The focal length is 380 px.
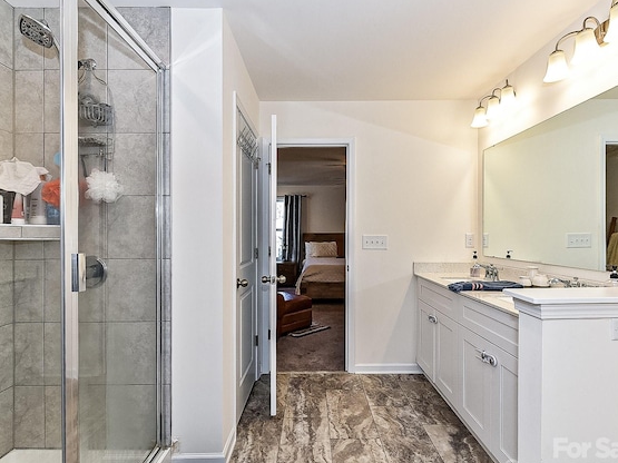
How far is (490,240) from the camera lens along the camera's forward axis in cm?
302

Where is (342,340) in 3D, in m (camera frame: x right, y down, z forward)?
(0.38, 1.23, 4.23)

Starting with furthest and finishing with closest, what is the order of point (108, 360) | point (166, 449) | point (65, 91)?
point (166, 449) → point (108, 360) → point (65, 91)

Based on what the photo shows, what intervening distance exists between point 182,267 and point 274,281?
68 centimetres

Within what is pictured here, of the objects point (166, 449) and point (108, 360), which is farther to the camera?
point (166, 449)

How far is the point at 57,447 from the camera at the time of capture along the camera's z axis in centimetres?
143

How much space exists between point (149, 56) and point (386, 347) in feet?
8.98

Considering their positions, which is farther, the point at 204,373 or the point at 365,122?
the point at 365,122

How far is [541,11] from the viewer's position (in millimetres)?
1943

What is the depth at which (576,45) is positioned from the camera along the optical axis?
187 cm

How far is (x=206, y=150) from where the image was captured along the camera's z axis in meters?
1.90

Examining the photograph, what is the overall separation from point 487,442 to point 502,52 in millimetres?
2299

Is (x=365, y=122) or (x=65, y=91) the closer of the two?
(x=65, y=91)

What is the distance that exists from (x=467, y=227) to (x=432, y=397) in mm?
1435

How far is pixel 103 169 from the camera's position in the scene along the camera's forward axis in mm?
1561

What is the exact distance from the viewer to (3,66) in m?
1.71

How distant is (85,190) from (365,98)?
2.41m

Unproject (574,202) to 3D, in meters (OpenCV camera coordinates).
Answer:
(1.49, -0.16, 2.10)

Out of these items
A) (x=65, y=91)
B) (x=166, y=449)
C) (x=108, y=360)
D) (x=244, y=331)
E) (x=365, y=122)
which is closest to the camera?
(x=65, y=91)

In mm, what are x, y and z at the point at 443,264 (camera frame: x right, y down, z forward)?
(1159, 284, 3221)

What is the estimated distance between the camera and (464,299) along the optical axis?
2227 mm

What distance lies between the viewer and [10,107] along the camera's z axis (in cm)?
170

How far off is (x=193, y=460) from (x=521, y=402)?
1.55 meters
